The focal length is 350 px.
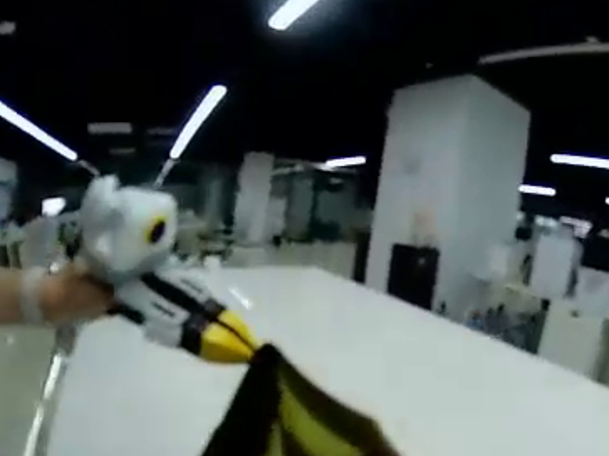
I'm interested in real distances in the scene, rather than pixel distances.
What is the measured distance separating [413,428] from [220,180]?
591.4 cm

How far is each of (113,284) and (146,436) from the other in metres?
0.337

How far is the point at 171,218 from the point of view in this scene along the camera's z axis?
11.63 inches

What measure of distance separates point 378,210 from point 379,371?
2.733 meters

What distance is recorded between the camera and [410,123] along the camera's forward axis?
3.138 meters

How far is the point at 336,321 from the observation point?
109.0 cm

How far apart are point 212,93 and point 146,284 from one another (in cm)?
431.3

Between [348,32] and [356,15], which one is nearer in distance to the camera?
[356,15]

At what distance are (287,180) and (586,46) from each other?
493.9 cm

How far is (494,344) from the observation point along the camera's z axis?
92.4 centimetres

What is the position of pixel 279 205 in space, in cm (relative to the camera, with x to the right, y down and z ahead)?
(-44.0, -39.6, 608.5)

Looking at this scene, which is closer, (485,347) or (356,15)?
(485,347)

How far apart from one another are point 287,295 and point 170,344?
1.120 meters

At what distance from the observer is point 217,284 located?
147.1 cm

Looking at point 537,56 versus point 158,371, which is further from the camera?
point 537,56

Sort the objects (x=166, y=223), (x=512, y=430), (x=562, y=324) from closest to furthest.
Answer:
1. (x=166, y=223)
2. (x=512, y=430)
3. (x=562, y=324)

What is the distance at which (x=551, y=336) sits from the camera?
5.866 feet

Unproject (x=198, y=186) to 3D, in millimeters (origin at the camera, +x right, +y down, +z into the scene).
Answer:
(-1857, -775, 5969)

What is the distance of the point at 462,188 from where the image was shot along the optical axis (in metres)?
2.668

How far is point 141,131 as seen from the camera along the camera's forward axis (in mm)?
5679

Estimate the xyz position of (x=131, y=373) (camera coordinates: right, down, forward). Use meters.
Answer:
(-0.387, 0.272, 0.646)

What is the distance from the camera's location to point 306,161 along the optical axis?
19.633 ft

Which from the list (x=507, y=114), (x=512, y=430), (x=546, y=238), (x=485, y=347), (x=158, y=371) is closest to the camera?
(x=512, y=430)
